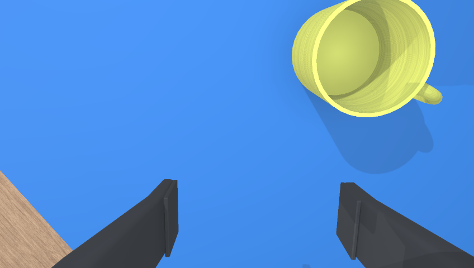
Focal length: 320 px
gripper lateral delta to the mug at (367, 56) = Right 0.11m.
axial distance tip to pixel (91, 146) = 0.19m.
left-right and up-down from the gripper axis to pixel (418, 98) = Right 0.15m, up 0.03m.
